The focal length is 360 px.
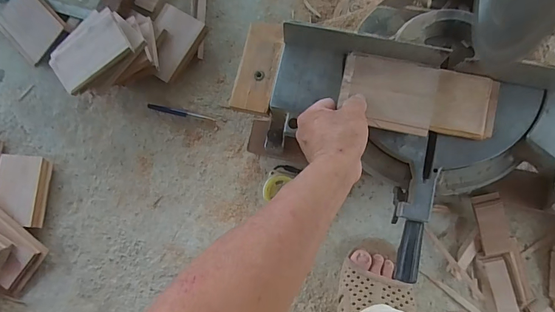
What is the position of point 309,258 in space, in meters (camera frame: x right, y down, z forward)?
(0.030, 0.096, 0.340)

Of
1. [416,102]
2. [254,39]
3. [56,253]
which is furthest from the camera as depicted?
[56,253]

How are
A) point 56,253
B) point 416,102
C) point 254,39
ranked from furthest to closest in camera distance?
point 56,253
point 254,39
point 416,102

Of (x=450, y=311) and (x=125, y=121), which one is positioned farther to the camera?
(x=125, y=121)

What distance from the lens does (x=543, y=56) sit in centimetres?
50.8

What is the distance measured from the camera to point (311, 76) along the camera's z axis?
0.51m

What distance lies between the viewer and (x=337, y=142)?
39.6cm

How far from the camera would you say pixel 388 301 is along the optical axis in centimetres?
52.5

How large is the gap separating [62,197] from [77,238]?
0.08 metres

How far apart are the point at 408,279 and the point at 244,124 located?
1.139 ft

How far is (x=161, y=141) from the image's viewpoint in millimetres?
634

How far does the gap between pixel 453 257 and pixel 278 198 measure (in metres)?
0.37

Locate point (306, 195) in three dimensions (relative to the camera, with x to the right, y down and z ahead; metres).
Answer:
(0.028, 0.038, 0.348)

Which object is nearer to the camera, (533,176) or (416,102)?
(416,102)

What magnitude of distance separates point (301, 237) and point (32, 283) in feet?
1.77

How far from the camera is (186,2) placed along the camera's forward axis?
65.8cm

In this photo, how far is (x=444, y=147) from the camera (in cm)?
48.4

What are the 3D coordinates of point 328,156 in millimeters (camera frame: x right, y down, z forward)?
(54, 1, 382)

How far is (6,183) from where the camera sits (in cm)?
63.0

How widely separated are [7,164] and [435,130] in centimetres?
70.0

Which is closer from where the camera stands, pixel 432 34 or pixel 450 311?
pixel 432 34

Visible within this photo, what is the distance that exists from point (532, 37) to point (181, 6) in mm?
555

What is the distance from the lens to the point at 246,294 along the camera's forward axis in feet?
0.91
